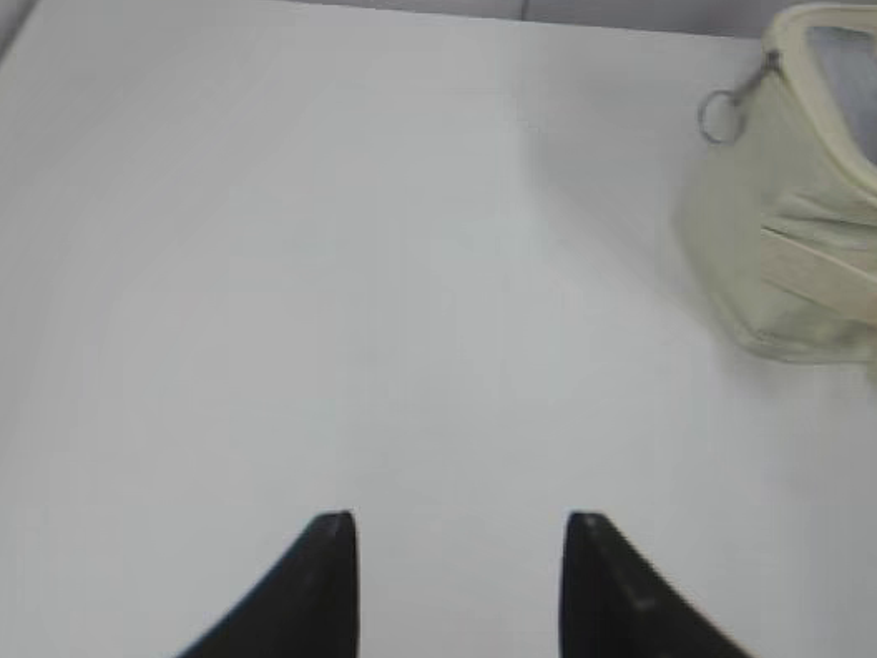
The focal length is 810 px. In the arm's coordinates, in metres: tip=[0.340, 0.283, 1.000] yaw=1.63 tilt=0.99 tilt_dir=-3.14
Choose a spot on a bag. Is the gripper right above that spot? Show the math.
Bag: pixel (828, 223)
Going straight down, the gripper lands: below the picture
Error right in the picture ≈ 0.183 m
Error up in the picture ≈ 0.218 m
Picture right, in the arm's axes = (cos(yaw), sin(yaw)) = (cos(1.63), sin(1.63)) = (-0.059, 0.998)
Picture up, in the arm's axes = (-sin(yaw), cos(yaw)) = (-0.998, -0.059)
Move = error right × picture right + error up × picture up = 0.183 × (-0.059, 0.998) + 0.218 × (-0.998, -0.059) = (-0.228, 0.170) m
Target = tip + move = (0.340, 0.283) + (-0.228, 0.170) = (0.112, 0.453) m
Length of the move = √((-0.228)² + 0.170²) = 0.284 m
Lined up (within 0.02 m)? 0.284 ≥ 0.02, so no
